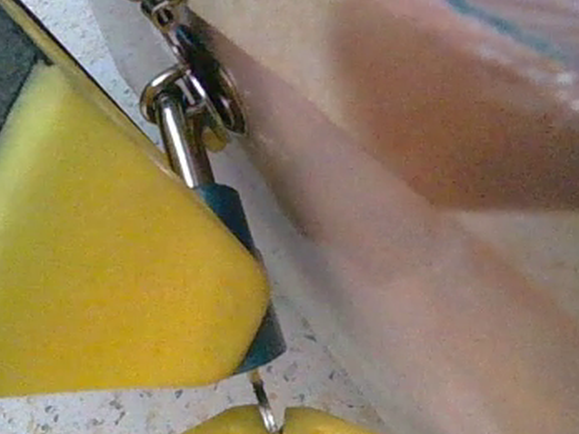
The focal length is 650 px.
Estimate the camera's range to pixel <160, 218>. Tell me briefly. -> About 2.7 inches from the camera.
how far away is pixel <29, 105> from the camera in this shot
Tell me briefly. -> The depth is 2.3 inches.
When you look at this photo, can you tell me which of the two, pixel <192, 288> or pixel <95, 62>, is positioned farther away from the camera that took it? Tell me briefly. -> Pixel <95, 62> is further.
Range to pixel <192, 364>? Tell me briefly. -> Approximately 3.1 inches.
